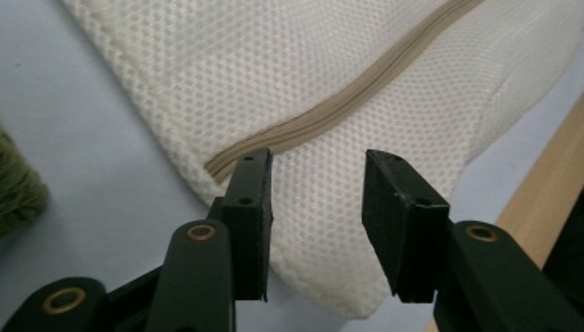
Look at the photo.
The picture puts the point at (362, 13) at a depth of 19 cm.
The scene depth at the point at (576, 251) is 24 cm.
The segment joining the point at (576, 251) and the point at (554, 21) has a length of 17 cm.
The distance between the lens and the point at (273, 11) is 16 cm.
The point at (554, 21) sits 26 cm from the camera.
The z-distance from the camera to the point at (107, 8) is 14 cm.
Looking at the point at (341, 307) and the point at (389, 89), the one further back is the point at (389, 89).
